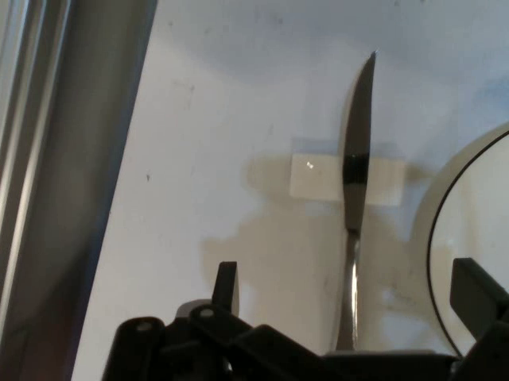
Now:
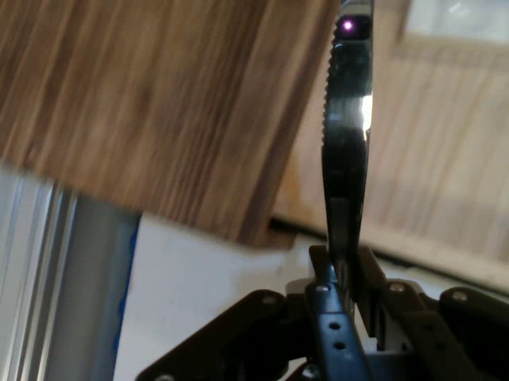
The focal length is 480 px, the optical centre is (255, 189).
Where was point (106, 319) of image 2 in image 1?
[123, 37]
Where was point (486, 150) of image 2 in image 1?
out of view
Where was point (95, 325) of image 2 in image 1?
[107, 45]
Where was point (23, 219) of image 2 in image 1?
out of view
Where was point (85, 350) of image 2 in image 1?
[94, 77]
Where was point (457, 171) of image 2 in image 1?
out of view
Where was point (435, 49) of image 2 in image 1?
out of view
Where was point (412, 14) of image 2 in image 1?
out of view
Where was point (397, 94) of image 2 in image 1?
out of view
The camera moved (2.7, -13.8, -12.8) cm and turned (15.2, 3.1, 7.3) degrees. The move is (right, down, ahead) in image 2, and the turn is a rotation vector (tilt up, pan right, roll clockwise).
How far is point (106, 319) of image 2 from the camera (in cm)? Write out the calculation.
Same point in image 1: (123, 37)
Lens distortion: small
With the camera's turn undone = (123, 37) rotated by (-15.2, -3.1, -7.3) degrees = (91, 186)
Shift in y = 186 - 319 = -133 px
Pixels from centre = 186 - 189 = -3 px
Depth = (focal length × move down - pixels from centre × move ahead) / shift = (480 × (-13.8) - (-3) × (-12.8)) / (-133) = (-6624 - 38.4) / (-133) = -6662.4 / (-133) = 50.1 cm
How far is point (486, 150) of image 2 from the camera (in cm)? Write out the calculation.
Same point in image 1: out of view, so can't triangulate
Depth by eye ≈ 42.7 cm
